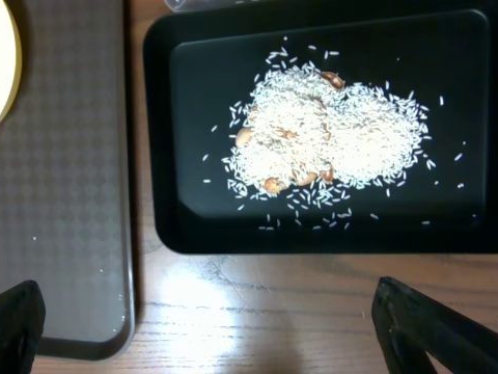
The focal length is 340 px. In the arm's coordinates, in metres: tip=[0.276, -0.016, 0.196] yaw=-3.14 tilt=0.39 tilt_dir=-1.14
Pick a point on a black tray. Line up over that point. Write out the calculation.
Black tray: at (434, 46)
Going straight down, the gripper lands at: (241, 207)
Offset right in the picture ≈ 0.145 m
Offset up in the picture ≈ 0.130 m
Picture right, in the arm's axes = (cos(yaw), sin(yaw)) = (cos(-3.14), sin(-3.14)) = (-1.000, -0.002)
Picture up, in the arm's axes = (-sin(yaw), cos(yaw)) = (0.002, -1.000)
Move = offset right × picture right + offset up × picture up = 0.145 × (-1.000, -0.002) + 0.130 × (0.002, -1.000) = (-0.145, -0.130) m
New position = tip + move = (0.276, -0.016) + (-0.145, -0.130) = (0.131, -0.146) m
Length of the move = √((-0.145)² + (-0.130)²) = 0.195 m
Lined up to begin with (within 0.02 m)? 0.195 ≥ 0.02, so no
